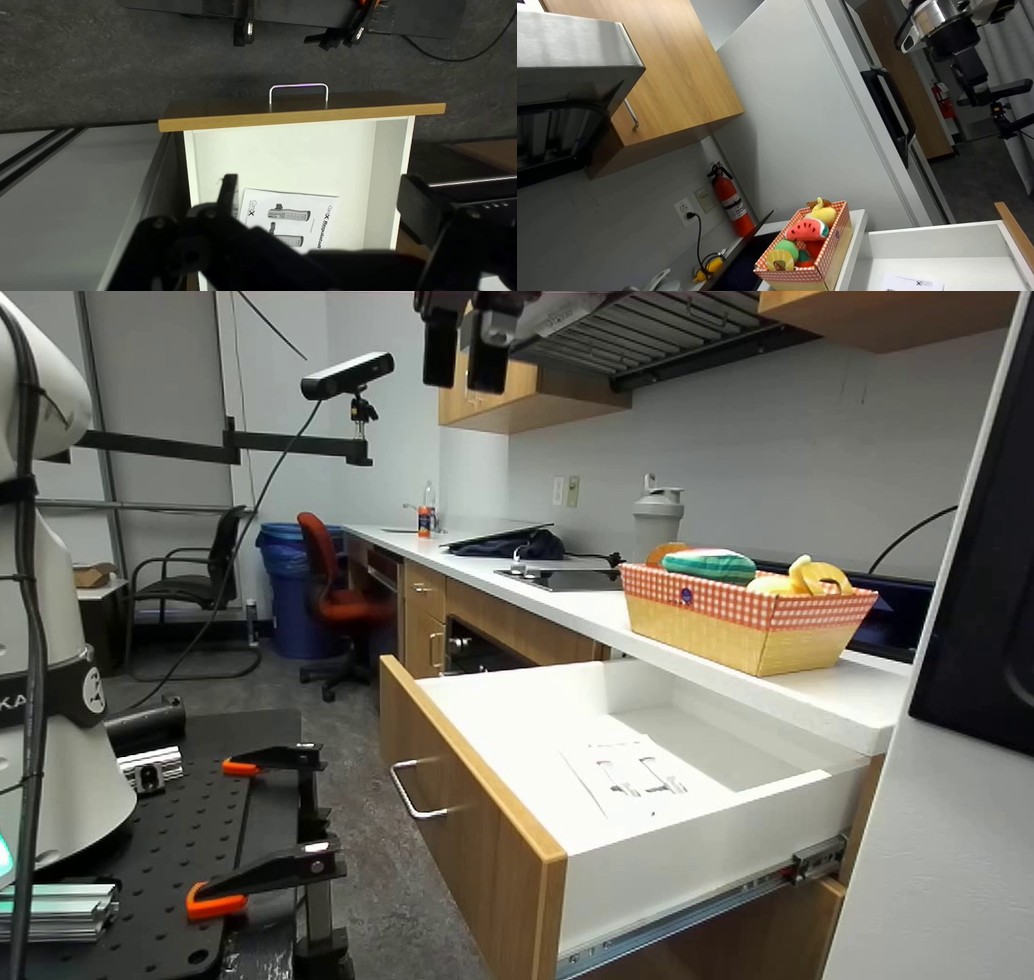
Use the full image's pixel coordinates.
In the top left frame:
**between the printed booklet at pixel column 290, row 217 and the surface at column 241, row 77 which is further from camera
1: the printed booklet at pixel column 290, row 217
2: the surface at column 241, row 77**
2

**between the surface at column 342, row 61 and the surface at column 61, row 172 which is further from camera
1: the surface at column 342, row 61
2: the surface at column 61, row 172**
1

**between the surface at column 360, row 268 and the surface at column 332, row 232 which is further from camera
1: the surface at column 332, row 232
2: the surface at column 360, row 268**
1

